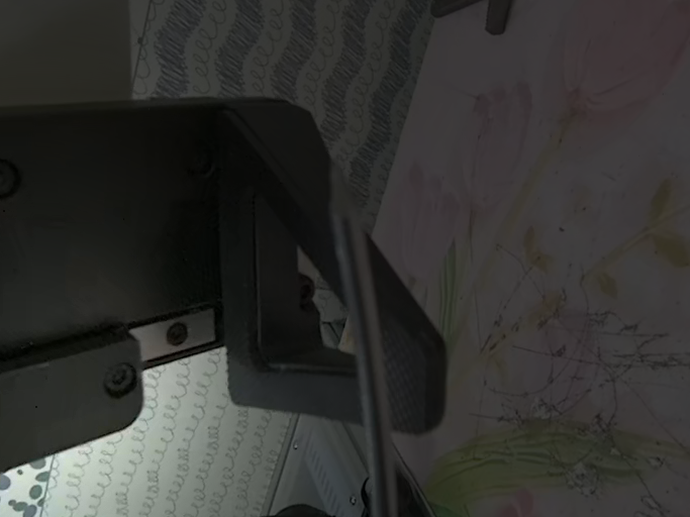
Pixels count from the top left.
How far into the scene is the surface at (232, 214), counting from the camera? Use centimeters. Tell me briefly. Roughly 15.9 cm from the viewpoint.
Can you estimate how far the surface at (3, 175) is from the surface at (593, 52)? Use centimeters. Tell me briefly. 40.7 cm
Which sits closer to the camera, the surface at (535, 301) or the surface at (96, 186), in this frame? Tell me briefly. I'd say the surface at (96, 186).
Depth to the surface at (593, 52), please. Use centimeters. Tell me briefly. About 44.5 cm from the camera.
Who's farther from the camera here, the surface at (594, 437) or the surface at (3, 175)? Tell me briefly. The surface at (594, 437) is more distant.
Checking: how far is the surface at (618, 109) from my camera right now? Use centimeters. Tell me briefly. It's about 42.2 cm away.
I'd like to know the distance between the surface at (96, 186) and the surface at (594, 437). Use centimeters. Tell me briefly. Straight line: 35.9 cm.
